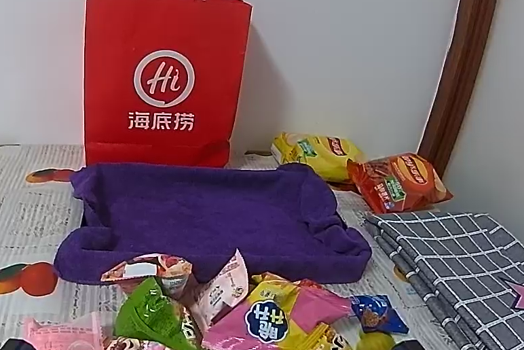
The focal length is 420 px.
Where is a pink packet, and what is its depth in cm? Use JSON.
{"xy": [64, 348], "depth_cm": 32.3}
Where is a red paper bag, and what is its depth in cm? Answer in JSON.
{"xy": [162, 54], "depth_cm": 53.5}
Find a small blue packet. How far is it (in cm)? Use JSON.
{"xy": [374, 311], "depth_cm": 41.8}
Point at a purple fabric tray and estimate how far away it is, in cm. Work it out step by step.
Location: (279, 216)
Edges: (83, 223), (343, 222)
Apparent size = √((343 − 83)² + (223 − 222)²) = 260 px
Actual size ≈ 32.4 cm
Depth = focal length × actual size / apparent size = 420 × 32.4 / 260 = 52.3 cm
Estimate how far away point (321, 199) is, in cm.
56.8
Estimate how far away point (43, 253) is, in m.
0.449
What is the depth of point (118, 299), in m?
0.414
